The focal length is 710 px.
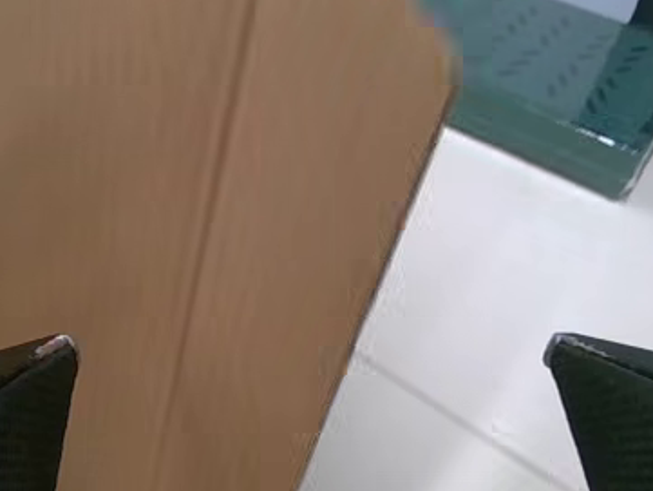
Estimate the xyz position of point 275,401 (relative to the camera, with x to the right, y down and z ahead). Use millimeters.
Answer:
(-9, 26, 116)

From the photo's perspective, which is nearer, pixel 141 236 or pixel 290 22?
pixel 290 22

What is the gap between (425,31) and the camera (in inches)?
3.26

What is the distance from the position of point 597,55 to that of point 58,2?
423 mm

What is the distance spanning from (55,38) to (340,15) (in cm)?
6.1

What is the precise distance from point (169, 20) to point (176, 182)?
26mm

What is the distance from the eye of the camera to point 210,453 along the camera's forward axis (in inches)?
5.24

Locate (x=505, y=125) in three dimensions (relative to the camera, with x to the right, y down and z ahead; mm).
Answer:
(100, -68, 424)

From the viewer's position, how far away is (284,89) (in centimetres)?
9.9

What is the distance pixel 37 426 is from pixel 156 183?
0.172 feet

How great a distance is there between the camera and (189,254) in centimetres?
12.2

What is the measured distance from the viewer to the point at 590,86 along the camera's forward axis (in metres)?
0.440

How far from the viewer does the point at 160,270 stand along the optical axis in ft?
0.419

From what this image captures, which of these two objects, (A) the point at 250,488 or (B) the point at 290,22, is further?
(A) the point at 250,488

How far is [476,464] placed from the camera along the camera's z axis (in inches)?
10.31

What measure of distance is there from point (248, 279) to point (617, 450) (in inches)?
2.28

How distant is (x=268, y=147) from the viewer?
0.104m

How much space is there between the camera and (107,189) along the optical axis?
12.9 cm

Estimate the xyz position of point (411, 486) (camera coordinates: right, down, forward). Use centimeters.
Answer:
(2.9, 8.5, 25.0)

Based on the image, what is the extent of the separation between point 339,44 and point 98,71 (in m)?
0.051
